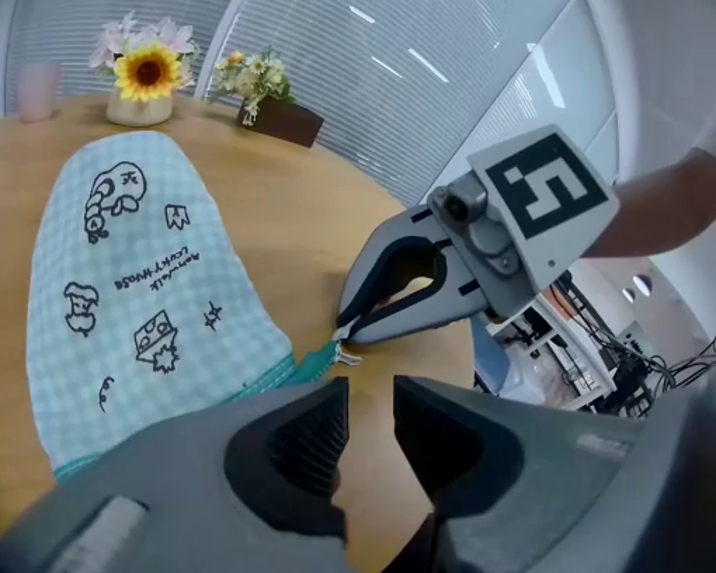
- farther from camera: the spot at (x=552, y=172) or the spot at (x=385, y=156)? Reply in plain English.
- The spot at (x=385, y=156) is more distant.
- distance camera the spot at (x=292, y=260)
A rough figure will do. Reply in plain English.
- The camera is 203 mm from the spot at (x=292, y=260).
- Which sits further from the lens, the spot at (x=463, y=219) or the spot at (x=392, y=365)? Reply in plain English.
- Probably the spot at (x=392, y=365).
- Depth estimate for the spot at (x=487, y=259), please. A rough figure will do. Reply in plain English.
- About 117 mm.
- Are the camera and the spot at (x=362, y=462) separated by more than 70 mm? True or false?
- True.
